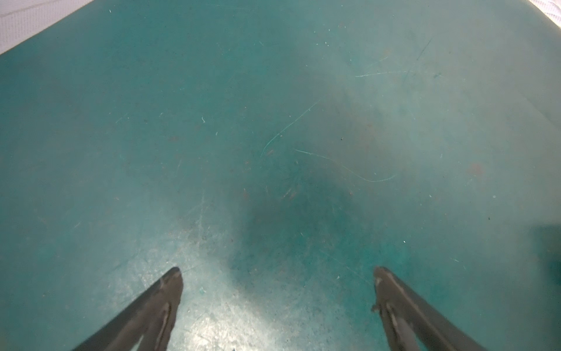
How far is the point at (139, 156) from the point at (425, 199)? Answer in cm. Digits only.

27.6

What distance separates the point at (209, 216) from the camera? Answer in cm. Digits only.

16.9

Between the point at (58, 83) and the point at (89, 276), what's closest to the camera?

point at (89, 276)

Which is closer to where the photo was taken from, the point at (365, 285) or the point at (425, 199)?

point at (365, 285)

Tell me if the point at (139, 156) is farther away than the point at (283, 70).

no

